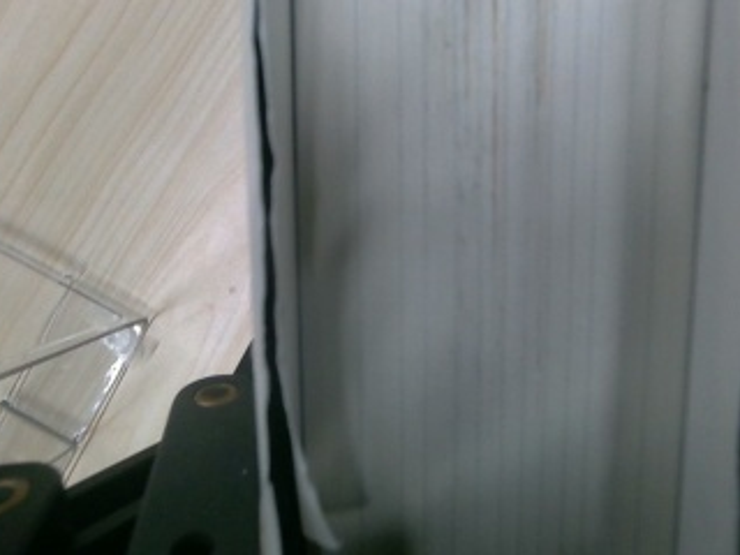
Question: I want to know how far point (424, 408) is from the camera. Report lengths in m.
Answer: 0.059 m

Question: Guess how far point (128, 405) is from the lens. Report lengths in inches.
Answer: 10.8 in

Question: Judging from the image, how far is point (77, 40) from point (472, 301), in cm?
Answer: 28.0 cm

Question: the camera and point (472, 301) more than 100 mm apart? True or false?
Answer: false

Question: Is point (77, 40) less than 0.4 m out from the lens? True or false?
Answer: true

